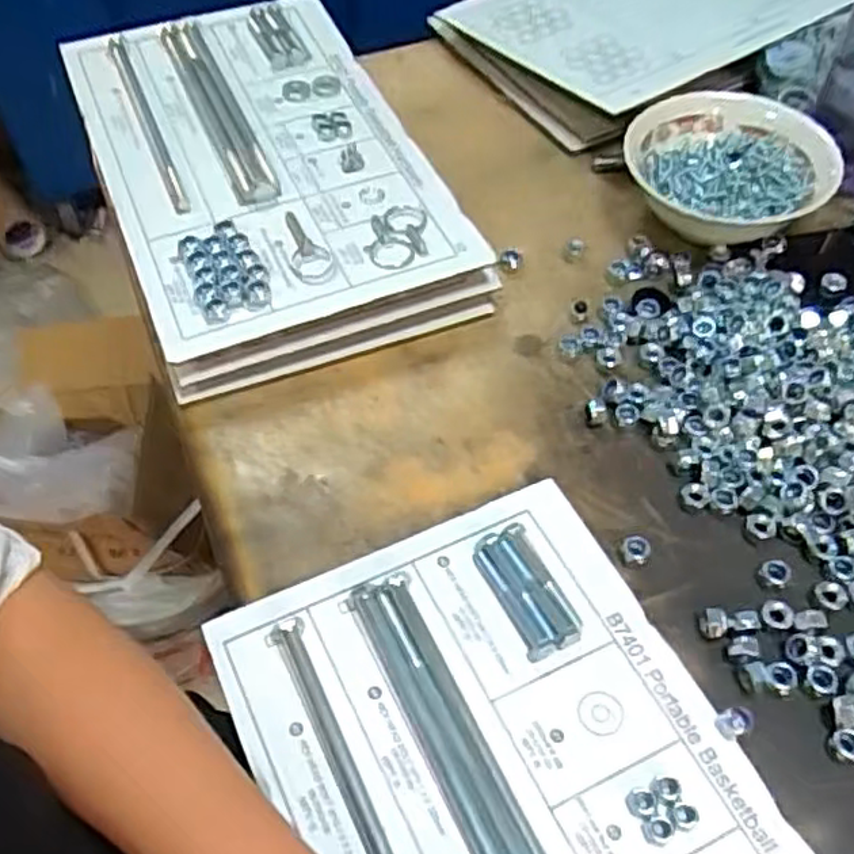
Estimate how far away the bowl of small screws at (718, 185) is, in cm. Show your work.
Edges: (623, 163), (843, 163)
Physical size: about 16.1 cm
Apparent size = 843 - 623 = 220 px
Focal length: about 820 px
Distance from the camera = focal length * physical size / apparent size = 820 * 16.1 / 220 = 60.0 cm
